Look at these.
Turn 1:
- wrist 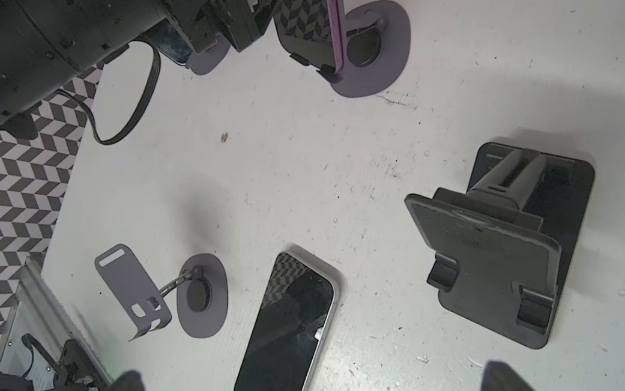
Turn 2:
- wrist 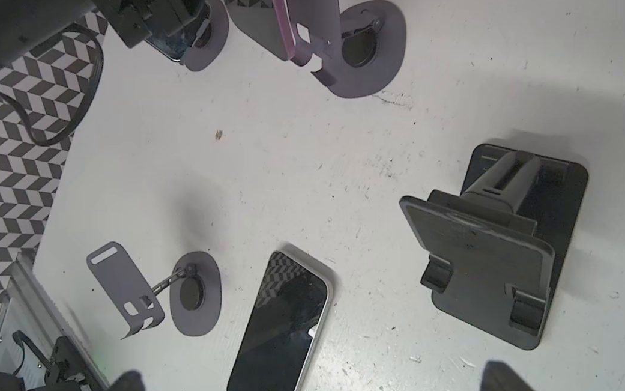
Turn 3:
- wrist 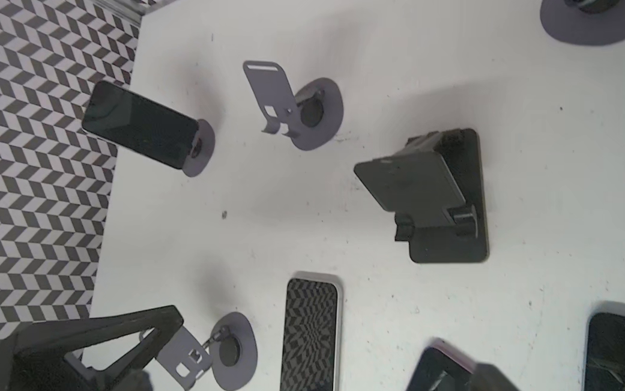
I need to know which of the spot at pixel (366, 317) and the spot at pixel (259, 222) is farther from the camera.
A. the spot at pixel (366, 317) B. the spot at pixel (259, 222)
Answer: B.
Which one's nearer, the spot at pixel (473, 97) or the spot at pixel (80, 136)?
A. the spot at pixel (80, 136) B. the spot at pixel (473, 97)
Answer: B.
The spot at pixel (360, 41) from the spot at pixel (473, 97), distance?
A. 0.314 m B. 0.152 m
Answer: B.
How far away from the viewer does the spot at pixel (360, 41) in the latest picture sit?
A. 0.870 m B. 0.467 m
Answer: B.
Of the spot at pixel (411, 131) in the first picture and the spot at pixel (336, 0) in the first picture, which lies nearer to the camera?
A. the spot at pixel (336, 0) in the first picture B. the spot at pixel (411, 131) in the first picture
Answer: A.
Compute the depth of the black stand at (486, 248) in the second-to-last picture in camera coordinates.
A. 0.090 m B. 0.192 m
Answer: B.
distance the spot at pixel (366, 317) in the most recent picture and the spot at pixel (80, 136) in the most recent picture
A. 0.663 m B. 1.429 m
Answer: A.
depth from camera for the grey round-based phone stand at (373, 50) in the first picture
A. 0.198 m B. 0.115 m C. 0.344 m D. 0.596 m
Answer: C.
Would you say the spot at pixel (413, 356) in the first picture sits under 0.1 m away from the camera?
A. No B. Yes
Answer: A.
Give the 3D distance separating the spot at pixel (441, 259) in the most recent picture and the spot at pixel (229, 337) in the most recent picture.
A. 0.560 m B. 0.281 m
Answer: B.
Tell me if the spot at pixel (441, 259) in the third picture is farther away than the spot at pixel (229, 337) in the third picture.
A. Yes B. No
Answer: B.
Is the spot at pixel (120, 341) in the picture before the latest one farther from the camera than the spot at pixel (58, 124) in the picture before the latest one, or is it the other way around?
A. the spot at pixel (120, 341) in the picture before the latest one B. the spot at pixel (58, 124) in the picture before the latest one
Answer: B.
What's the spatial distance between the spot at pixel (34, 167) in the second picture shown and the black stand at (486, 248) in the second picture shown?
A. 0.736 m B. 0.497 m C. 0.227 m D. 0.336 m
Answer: A.
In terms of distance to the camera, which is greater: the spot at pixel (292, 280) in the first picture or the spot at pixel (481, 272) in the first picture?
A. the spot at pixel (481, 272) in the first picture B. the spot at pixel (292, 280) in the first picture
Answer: B.
